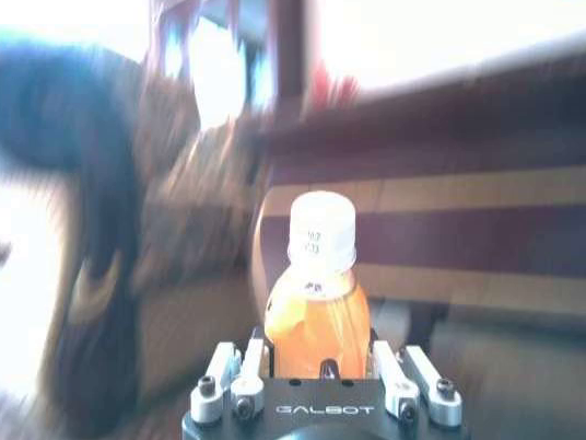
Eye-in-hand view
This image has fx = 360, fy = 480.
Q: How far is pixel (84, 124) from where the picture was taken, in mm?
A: about 782 millimetres
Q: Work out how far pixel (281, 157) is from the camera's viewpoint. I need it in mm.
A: about 605 millimetres
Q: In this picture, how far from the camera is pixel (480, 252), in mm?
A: about 436 millimetres
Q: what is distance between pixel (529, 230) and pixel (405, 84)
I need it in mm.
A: about 199 millimetres
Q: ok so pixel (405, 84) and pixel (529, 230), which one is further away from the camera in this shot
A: pixel (405, 84)
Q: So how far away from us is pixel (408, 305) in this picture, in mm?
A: about 498 millimetres
